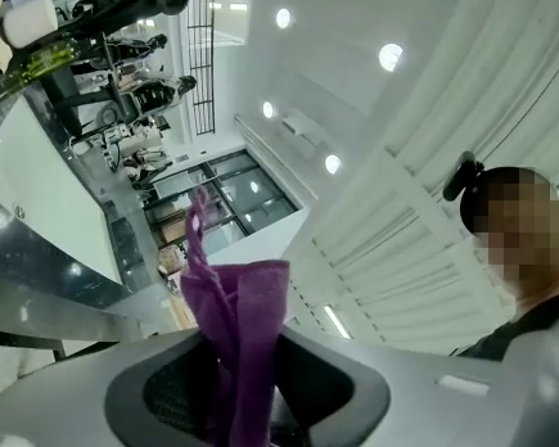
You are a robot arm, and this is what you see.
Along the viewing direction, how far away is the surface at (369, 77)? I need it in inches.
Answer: Approx. 140.6 in.
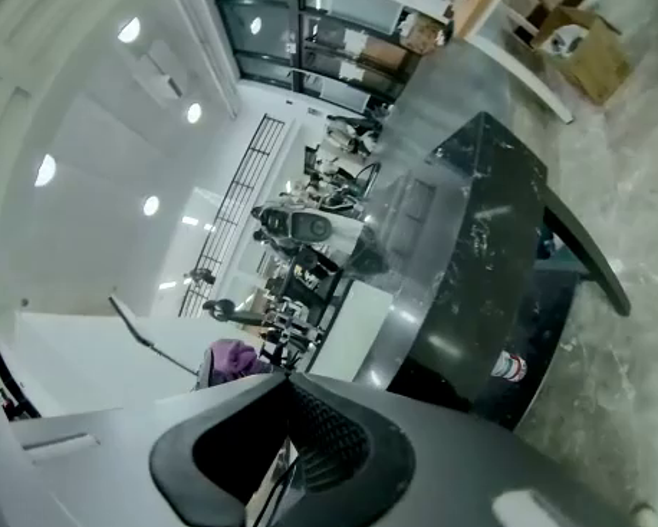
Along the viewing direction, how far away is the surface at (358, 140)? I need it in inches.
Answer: Approx. 213.6 in.
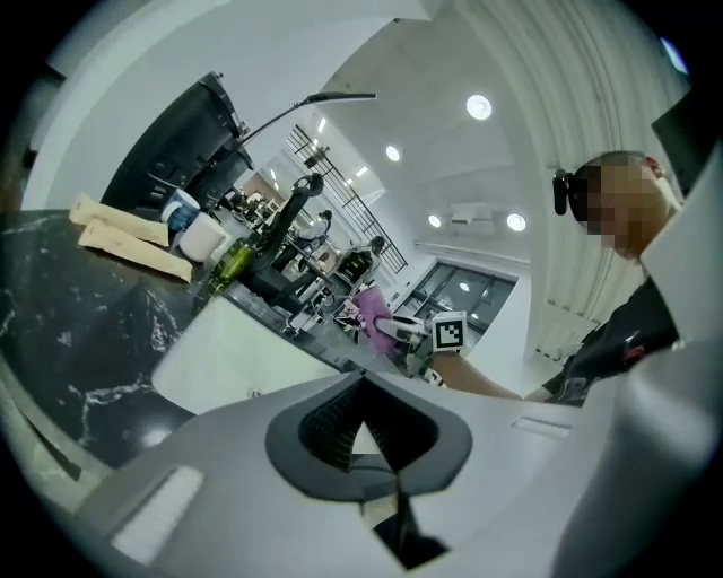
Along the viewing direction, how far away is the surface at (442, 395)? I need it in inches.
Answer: Approx. 2.7 in.
